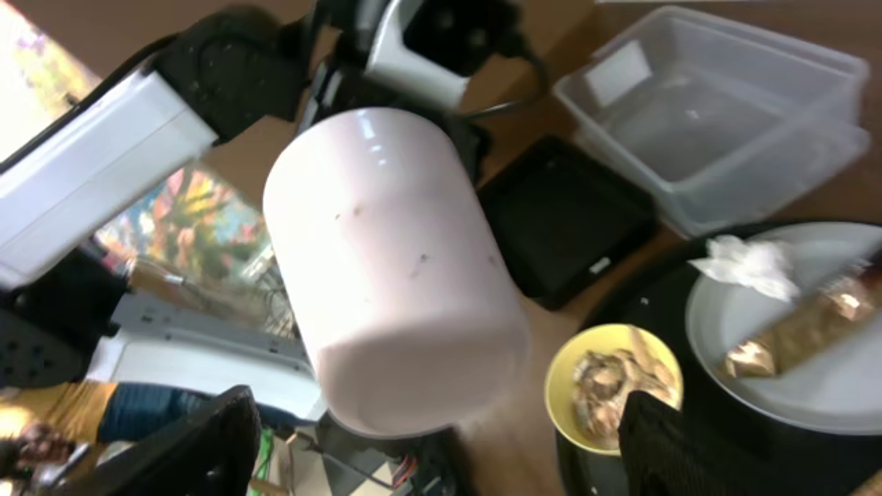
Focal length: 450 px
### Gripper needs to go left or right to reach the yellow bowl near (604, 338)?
Right.

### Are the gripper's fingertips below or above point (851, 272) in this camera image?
Below.

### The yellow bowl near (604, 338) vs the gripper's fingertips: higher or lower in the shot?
Higher.

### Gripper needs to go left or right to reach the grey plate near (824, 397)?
Right.

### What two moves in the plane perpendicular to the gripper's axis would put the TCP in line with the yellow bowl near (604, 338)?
16.3 cm right, 19.3 cm down.

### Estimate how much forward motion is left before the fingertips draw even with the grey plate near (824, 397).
18.8 cm.

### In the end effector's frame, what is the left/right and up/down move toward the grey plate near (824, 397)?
29.2 cm right, 17.2 cm down.

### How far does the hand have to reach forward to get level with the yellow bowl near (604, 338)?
29.2 cm.

